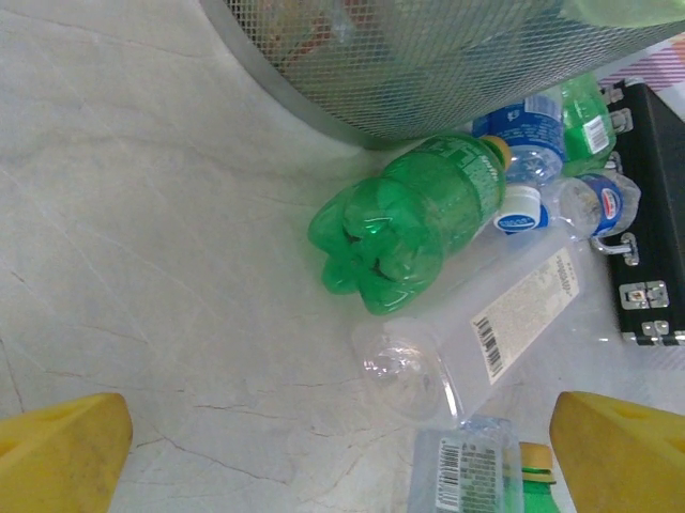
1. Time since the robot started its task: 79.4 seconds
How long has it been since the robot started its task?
79.4 seconds
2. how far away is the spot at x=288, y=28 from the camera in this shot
Around 18.3 centimetres.
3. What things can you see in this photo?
There are several plastic bottles, some clear plastic containers, a metal mesh basket, a black case with metal latches and two yellow gripper fingers.
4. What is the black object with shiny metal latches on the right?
It is a hard black case.
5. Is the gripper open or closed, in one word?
Open
